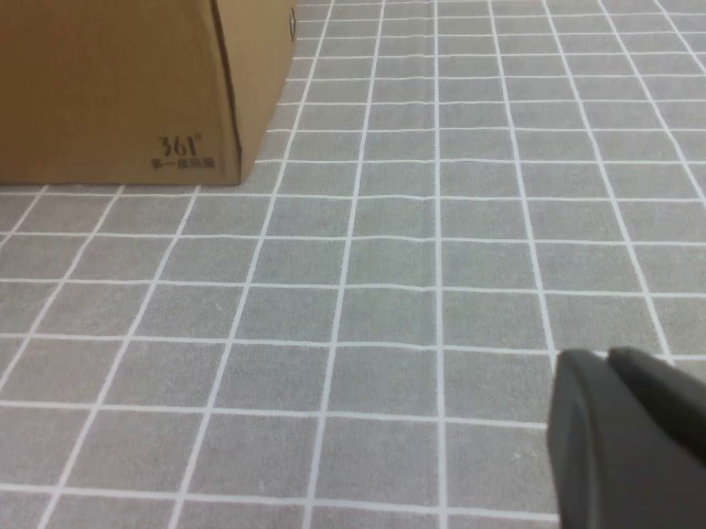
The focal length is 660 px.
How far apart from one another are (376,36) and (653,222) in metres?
0.307

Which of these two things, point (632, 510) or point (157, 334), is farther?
point (157, 334)

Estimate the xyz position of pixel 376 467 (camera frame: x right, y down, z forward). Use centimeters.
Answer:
(1.3, 7.5, 25.5)

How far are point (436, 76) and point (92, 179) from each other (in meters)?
0.262

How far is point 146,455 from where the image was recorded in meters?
0.265

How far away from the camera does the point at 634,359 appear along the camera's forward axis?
11.0 cm

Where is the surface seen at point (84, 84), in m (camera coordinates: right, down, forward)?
(-0.141, -0.103, 0.365)

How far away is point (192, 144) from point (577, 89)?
27.7cm

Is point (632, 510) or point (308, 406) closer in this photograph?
point (632, 510)

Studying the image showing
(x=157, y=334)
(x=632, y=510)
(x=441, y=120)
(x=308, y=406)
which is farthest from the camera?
(x=441, y=120)

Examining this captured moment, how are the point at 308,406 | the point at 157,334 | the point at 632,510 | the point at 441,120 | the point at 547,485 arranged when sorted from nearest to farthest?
the point at 632,510
the point at 547,485
the point at 308,406
the point at 157,334
the point at 441,120

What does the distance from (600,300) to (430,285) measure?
80 millimetres

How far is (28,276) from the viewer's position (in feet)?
1.156

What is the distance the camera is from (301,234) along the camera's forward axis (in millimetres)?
368

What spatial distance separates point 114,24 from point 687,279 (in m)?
0.313

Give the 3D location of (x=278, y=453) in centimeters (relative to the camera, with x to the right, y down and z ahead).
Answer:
(-2.6, 7.2, 26.2)

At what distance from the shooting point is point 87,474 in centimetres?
26.0

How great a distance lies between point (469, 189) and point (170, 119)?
0.177 m

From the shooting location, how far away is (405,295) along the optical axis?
0.326m

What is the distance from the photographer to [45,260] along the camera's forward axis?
14.24 inches

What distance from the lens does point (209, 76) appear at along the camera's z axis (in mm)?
358

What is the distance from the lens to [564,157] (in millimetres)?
414

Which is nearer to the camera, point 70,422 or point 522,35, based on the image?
point 70,422
